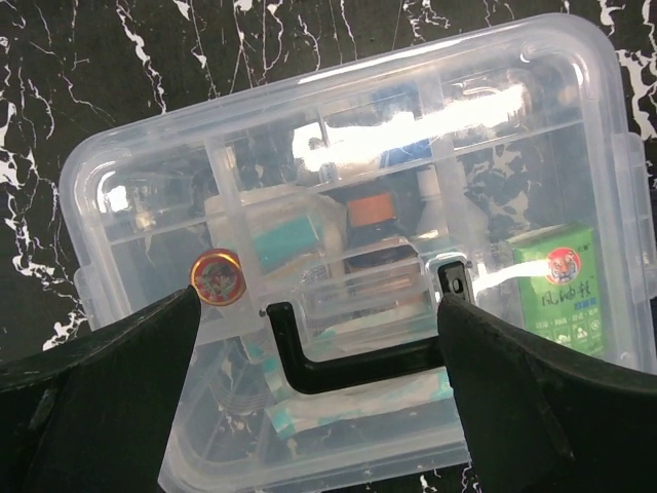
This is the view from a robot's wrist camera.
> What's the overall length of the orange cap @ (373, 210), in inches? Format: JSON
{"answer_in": 0.7}
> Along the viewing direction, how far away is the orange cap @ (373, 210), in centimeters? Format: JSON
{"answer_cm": 15.7}
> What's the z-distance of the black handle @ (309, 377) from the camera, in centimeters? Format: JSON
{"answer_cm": 16.6}
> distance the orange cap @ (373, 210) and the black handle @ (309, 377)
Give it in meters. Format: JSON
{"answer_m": 0.073}
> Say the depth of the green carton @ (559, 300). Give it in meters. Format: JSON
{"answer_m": 0.162}
